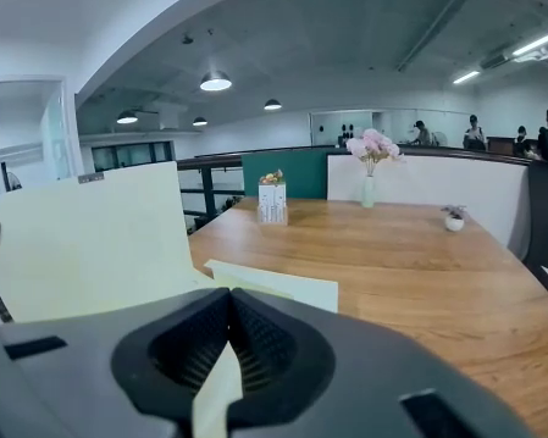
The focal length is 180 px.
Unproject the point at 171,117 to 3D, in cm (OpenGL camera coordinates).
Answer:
(-291.9, 297.8, -432.9)

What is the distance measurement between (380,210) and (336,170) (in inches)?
9.57

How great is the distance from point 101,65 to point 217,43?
258.9 cm

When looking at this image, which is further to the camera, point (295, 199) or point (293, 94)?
point (293, 94)

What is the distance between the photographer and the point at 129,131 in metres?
3.95

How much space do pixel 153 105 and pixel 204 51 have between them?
2.39 m

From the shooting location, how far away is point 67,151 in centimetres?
123.2

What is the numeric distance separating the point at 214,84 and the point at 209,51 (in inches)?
55.27

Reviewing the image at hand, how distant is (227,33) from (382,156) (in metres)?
3.74

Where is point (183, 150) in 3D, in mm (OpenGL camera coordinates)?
(-3342, 2571, -6034)

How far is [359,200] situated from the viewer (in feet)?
2.63

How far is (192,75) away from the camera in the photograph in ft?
11.66

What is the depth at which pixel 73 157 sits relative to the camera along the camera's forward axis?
1.28 metres

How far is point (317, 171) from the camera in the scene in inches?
33.47

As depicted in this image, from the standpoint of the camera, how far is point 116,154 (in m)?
4.16

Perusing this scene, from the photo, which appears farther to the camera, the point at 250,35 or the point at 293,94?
the point at 293,94

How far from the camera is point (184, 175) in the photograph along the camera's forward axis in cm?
642.6

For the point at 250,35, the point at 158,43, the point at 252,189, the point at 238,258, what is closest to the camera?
the point at 238,258

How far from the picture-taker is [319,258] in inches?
17.79

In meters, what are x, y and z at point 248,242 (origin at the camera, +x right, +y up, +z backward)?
(-0.073, -0.068, -0.531)

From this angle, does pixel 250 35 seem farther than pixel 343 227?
Yes

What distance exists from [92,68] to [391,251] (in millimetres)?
2821

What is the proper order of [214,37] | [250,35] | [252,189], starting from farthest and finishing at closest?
[250,35] → [214,37] → [252,189]
